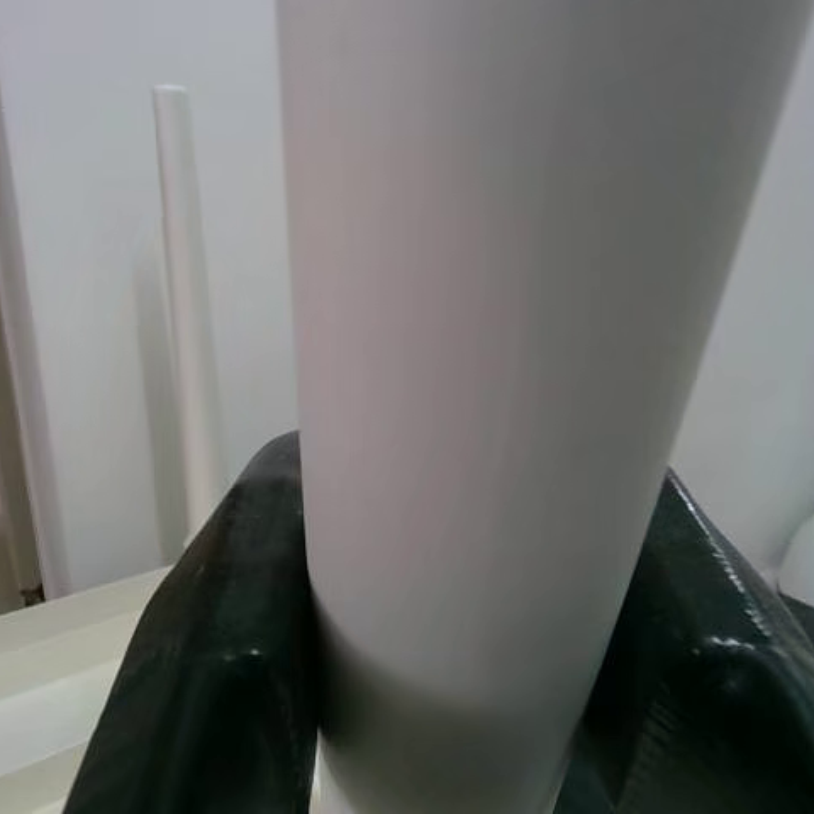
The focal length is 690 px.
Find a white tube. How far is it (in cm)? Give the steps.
Location: (185, 246)
Edge pixels: (169, 312), (210, 309)
Apparent span = sqrt((210 - 169)^2 + (312 - 309)^2) = 41 px
Actual span: about 2.8 cm
Distance = focal length * actual span / apparent span = 690 * 2.8 / 41 = 47.1 cm
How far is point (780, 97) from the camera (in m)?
0.052
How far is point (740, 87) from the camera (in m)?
0.048
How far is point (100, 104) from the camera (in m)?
0.493
